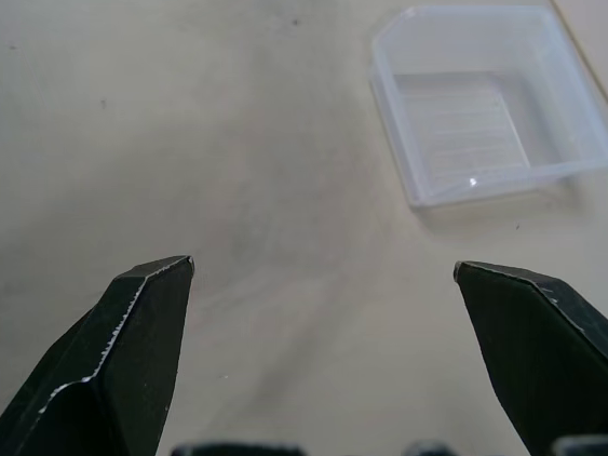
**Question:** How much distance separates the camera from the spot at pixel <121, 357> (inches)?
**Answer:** 2.5

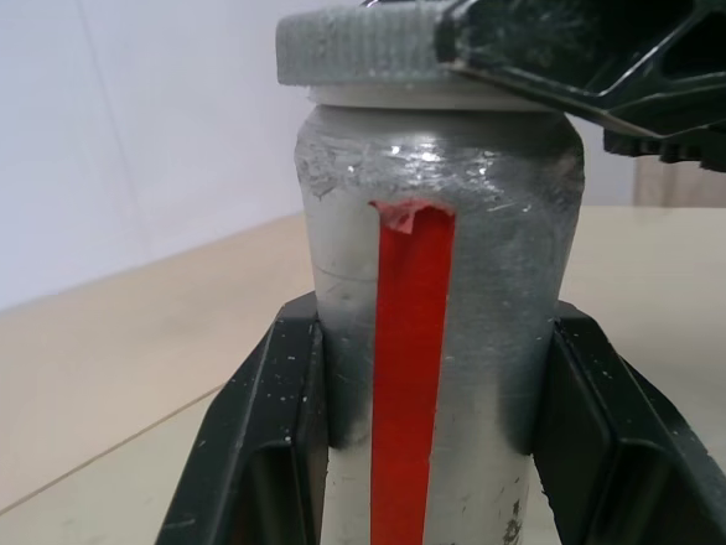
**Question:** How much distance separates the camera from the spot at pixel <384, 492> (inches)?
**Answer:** 2.9

